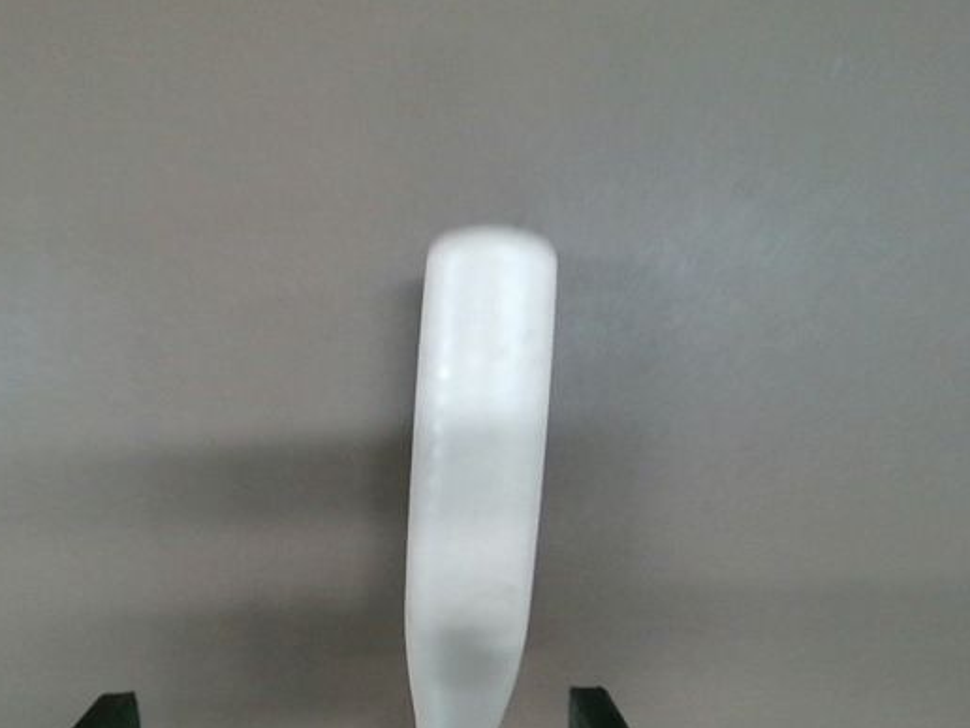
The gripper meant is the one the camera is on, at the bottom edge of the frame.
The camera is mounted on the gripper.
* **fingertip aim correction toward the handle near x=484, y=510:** 3.3 cm right, 3.7 cm up
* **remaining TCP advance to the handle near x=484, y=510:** 3.4 cm
